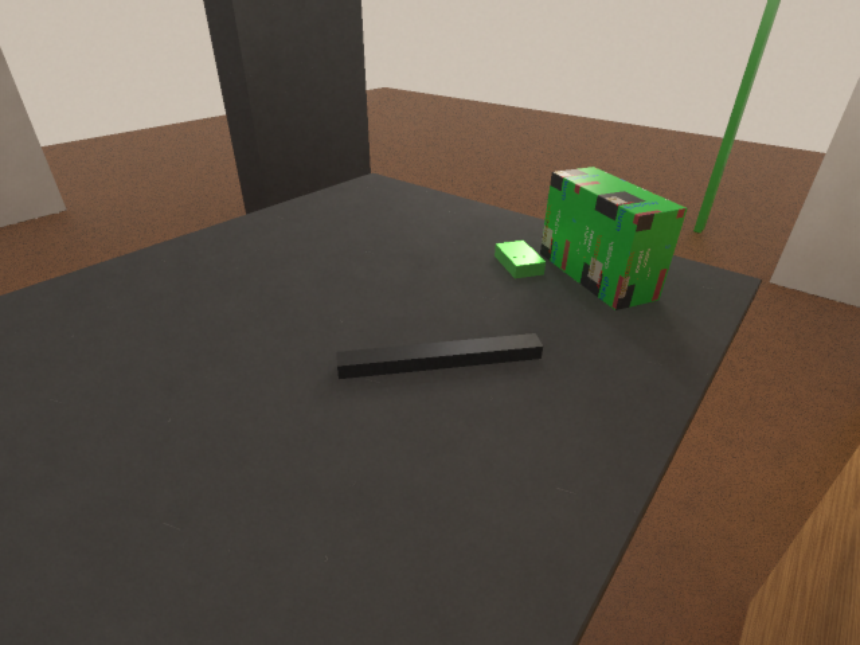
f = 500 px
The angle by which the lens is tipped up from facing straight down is 56°.
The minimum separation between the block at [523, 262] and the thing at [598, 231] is 2.7 cm.
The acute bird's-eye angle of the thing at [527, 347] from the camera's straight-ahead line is 80°.
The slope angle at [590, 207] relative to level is 90°.
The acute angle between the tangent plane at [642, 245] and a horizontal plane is 90°.
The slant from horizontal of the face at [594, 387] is 0°.
